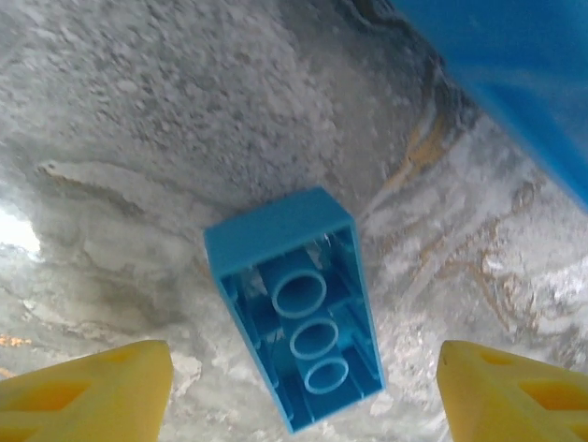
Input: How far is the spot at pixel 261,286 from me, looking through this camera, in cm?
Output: 10.3 cm.
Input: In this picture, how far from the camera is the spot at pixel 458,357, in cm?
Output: 8.0 cm.
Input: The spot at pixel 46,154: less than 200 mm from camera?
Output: Yes.
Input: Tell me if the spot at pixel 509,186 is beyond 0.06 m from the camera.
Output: Yes.
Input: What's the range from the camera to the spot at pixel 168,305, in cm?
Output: 10.1 cm.
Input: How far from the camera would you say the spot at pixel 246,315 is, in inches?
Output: 3.4 in.
